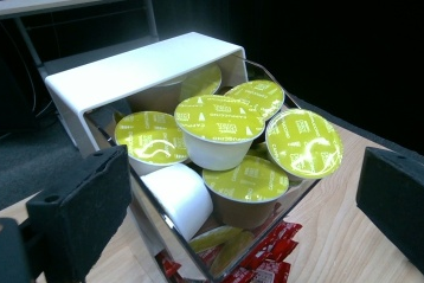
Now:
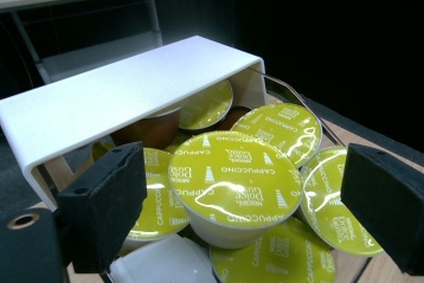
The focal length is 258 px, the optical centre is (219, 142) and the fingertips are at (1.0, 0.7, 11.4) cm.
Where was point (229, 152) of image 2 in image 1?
[216, 106]
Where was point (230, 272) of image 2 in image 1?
[216, 184]
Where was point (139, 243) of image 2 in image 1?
[153, 168]
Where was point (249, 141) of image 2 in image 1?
[230, 101]
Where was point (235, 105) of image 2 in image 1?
[223, 86]
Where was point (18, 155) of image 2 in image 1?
[70, 106]
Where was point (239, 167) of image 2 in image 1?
[222, 114]
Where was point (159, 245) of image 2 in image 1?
[167, 168]
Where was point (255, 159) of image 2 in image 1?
[233, 110]
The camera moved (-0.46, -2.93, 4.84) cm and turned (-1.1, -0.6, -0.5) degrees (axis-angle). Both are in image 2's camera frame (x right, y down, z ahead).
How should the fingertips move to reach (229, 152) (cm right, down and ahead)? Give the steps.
Match in image 1: (216, 106)
Lens distortion: small
Corrected for the turn = (216, 106) rotated by (1.1, 0.6, 0.5) degrees = (219, 101)
Shift in y = 101 - 152 = -51 px
Pixels from centre = 101 - 142 = -41 px
Depth = (focal length · move down - pixels from centre · move ahead) / shift = (258 · (-2.93) - (-41) · 4.84) / (-51) = (-755.94 - (-198.44)) / (-51) = -557.5 / (-51) = 10.9 cm
Right of the camera = (x - centre x) · depth / focal length = (229 - 219) · 10.9 / 258 = 0.4 cm
Down from the camera = (y - centre y) · depth / focal length = (152 - 142) · 10.9 / 258 = 0.4 cm
From the fingertips = (right, down, depth) - fingertips = (0.4, 0.4, 10.9) - (1.0, 0.7, 11.4) = (-0.6, -0.3, -0.5) cm
If I closed now, would that point be between the fingertips? yes
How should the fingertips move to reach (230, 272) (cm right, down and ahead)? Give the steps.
Match in image 1: (216, 184)
Lens distortion: small
Corrected for the turn = (216, 184) rotated by (1.1, 0.6, 0.5) degrees = (218, 179)
Shift in y = 179 - 272 = -93 px
Pixels from centre = 179 - 142 = 37 px
Depth = (focal length · move down - pixels from centre · move ahead) / shift = (258 · (-2.93) - 37 · 4.84) / (-93) = (-755.94 - 179.08) / (-93) = -935.02 / (-93) = 10.1 cm
Right of the camera = (x - centre x) · depth / focal length = (230 - 219) · 10.1 / 258 = 0.4 cm
Down from the camera = (y - centre y) · depth / focal length = (272 - 142) · 10.1 / 258 = 5.1 cm
From the fingertips = (right, down, depth) - fingertips = (0.4, 5.1, 10.1) - (1.0, 0.7, 11.4) = (-0.6, 4.4, -1.3) cm
If I closed now, would that point be between the fingertips? no
